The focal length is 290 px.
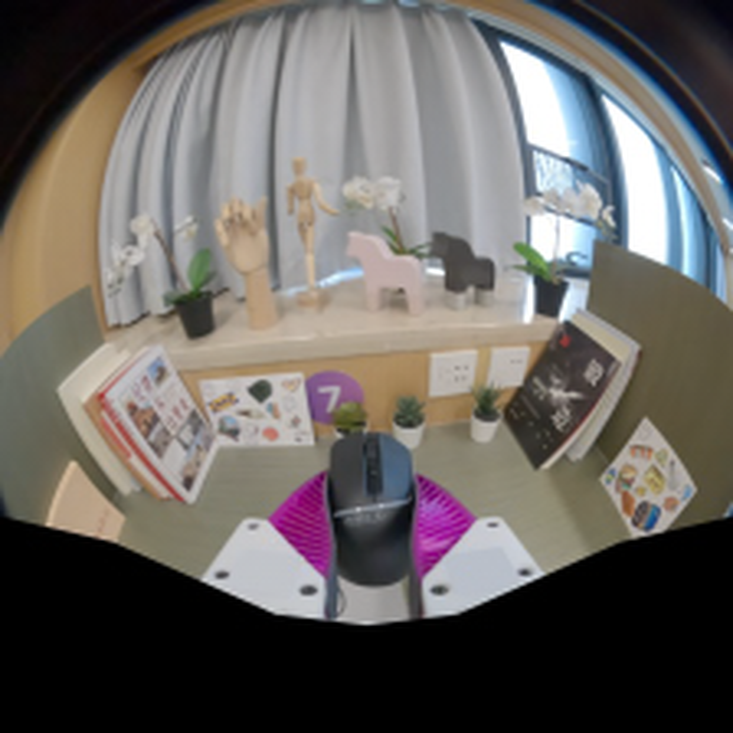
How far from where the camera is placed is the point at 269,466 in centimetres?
47.8

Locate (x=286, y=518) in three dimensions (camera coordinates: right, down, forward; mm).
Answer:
(-33, 63, 103)

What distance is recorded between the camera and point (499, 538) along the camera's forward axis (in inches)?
3.22

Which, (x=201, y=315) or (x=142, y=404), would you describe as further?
(x=201, y=315)

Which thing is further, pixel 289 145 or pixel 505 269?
pixel 505 269

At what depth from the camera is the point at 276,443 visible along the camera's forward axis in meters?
0.520

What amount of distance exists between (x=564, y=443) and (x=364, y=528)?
1.392 ft

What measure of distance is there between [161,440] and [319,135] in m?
0.813

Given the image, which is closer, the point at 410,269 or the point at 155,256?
the point at 410,269

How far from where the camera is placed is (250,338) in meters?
0.465

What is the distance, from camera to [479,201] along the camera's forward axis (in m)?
0.661

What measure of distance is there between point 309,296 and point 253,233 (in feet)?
0.646

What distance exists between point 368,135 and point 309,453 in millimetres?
807

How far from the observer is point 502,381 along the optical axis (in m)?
0.512

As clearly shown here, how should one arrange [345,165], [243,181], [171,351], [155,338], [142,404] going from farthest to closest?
[345,165], [243,181], [155,338], [171,351], [142,404]

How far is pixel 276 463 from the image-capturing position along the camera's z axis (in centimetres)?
48.4

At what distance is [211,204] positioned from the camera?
2.263ft

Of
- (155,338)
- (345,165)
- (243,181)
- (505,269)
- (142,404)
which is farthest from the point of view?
(505,269)

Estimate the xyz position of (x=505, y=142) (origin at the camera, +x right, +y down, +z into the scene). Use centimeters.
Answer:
(41.3, -66.6, 57.0)

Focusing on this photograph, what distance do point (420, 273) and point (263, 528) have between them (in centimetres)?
46.9

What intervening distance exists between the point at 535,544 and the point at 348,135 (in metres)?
1.016

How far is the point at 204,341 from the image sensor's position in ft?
1.539

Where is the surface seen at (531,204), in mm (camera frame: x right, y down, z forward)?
(322, -315, 423)
